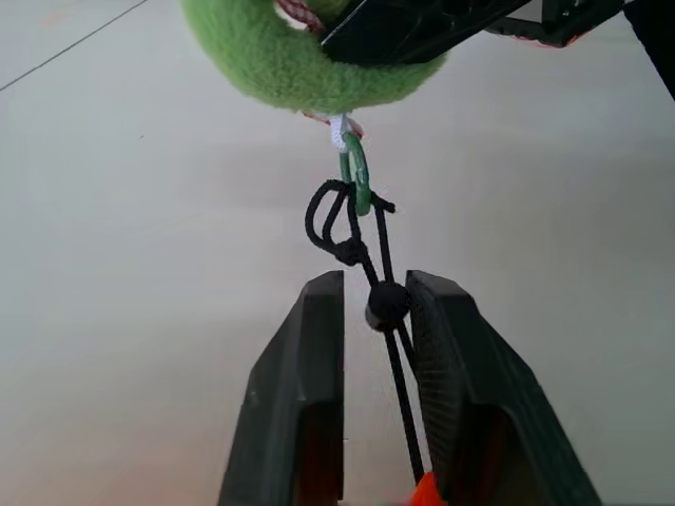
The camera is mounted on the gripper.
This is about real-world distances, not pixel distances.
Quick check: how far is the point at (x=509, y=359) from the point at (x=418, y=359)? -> Approximately 2.3 centimetres.
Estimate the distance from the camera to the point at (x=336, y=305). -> Approximately 7.9 centimetres.
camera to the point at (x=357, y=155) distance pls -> Approximately 11.5 centimetres.
